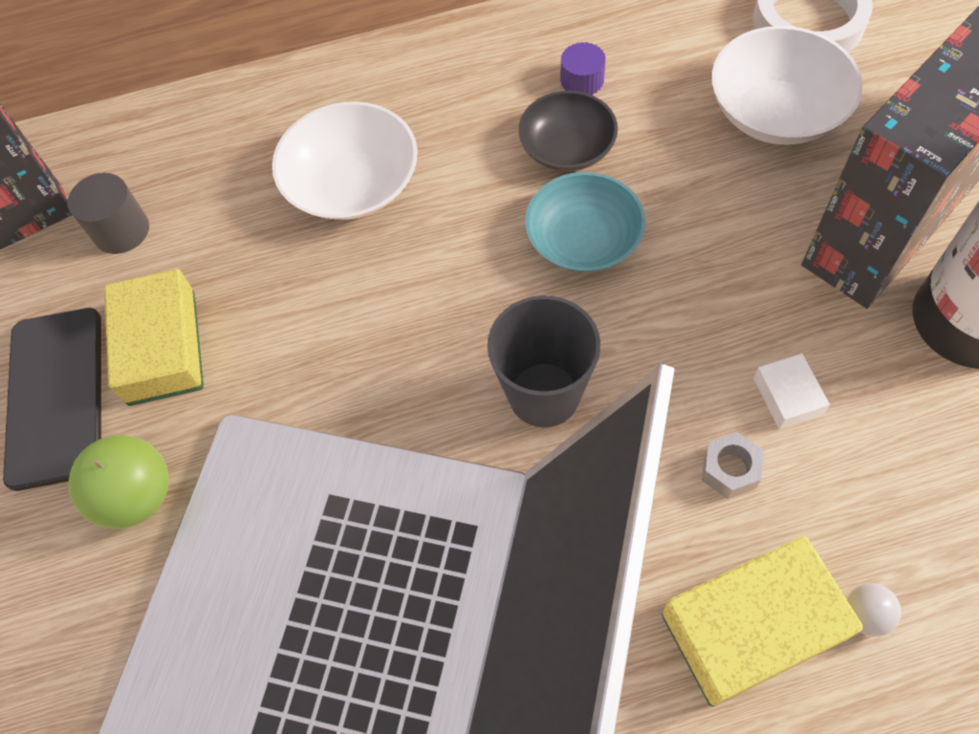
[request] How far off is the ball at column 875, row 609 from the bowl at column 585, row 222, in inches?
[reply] 14.6 in.
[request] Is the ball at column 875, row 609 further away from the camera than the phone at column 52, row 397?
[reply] Nope.
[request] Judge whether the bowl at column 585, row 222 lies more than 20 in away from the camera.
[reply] Yep.
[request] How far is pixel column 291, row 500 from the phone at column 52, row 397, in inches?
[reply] 8.6 in.
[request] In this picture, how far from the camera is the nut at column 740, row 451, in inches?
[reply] 26.4 in.
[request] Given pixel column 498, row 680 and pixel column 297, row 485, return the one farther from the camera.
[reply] Pixel column 297, row 485.
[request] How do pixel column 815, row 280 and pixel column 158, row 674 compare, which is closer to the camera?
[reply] Pixel column 158, row 674.
